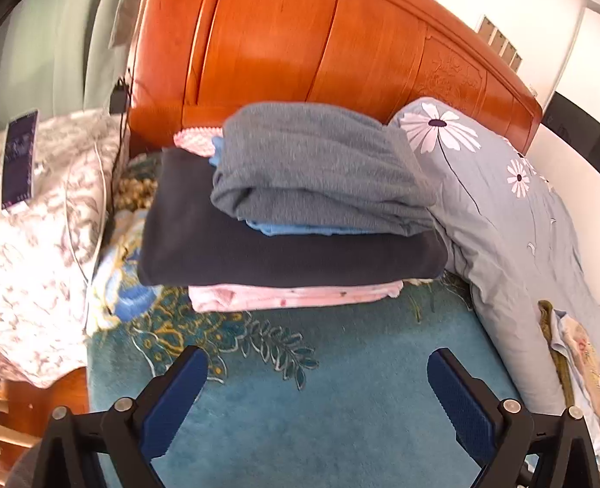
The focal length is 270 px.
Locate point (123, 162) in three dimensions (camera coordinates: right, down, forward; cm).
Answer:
(-35.3, -17.1, 43.4)

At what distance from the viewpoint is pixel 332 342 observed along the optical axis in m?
0.31

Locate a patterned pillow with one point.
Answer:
(29, 242)

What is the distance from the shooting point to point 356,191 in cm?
20.0

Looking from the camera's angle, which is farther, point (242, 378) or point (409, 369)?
point (409, 369)

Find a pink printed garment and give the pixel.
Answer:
(293, 296)

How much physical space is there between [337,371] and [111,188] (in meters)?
0.42

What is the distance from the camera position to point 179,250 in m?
0.25

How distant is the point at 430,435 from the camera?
0.24 metres

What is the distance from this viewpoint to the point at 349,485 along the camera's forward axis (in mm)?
182

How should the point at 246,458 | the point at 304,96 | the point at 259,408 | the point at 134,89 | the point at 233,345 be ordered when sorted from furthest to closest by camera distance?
the point at 304,96 > the point at 134,89 > the point at 233,345 > the point at 259,408 > the point at 246,458

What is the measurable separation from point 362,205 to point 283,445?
9.28 inches

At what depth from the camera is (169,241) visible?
0.25m

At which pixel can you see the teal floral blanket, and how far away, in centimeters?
[311, 419], 23.3 centimeters

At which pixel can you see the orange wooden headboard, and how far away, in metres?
(289,42), 0.468 metres

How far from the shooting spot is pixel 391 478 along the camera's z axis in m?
0.19

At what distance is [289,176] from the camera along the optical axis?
19.3 centimetres

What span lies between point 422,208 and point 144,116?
0.57m

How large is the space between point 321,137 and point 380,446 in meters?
0.32

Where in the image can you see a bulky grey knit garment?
(315,167)

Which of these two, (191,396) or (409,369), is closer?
(191,396)

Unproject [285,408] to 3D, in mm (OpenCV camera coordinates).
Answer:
(-16, 167, 237)

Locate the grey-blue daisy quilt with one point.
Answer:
[505, 206]
